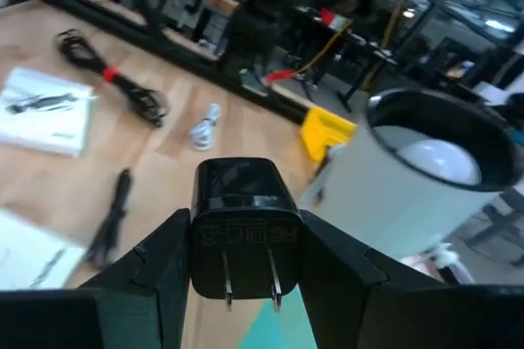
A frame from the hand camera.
For a two-finger grasp, how wide is the black two-pronged plug? Reply in plain English.

The real width of the black two-pronged plug is roughly 3.1 centimetres.

how far away is the black two-pronged plug from the camera in this shot
Reply in plain English.

The z-distance from the camera to the black two-pronged plug is 8.7 centimetres.

